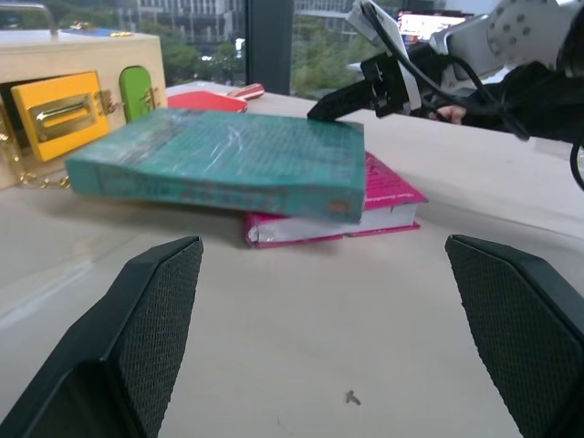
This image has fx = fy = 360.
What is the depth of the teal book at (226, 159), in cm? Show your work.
Real span ≈ 24.3 cm
Opposite edges: (87, 145), (365, 174)
Apparent span = √((365 − 87)² + (174 − 145)²) = 280 px
Distance from the camera = focal length × real span / apparent span = 360 × 24.3 / 280 = 31.2 cm
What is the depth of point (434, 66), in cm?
32.5
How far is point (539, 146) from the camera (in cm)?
53.6
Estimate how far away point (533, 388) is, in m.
0.07
